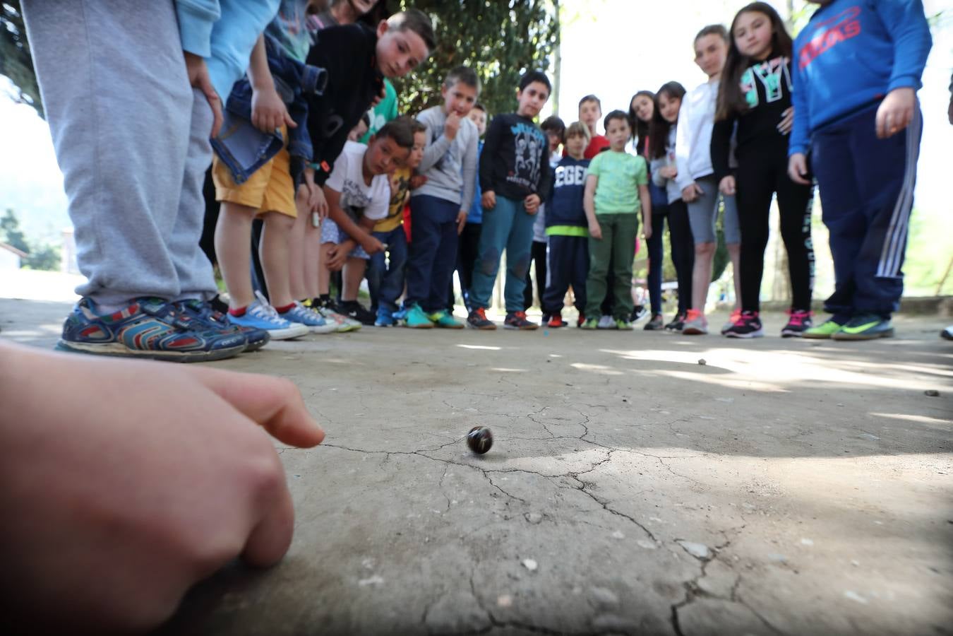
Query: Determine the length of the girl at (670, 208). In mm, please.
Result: 1301 millimeters.
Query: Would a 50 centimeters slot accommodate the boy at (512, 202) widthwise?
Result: Yep.
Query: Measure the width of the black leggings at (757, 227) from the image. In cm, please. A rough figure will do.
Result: 29 centimeters.
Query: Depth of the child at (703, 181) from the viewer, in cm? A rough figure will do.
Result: 291 centimeters.
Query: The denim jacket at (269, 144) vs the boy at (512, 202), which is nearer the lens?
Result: The denim jacket.
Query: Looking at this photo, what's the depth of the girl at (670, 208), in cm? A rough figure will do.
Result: 324 centimeters.
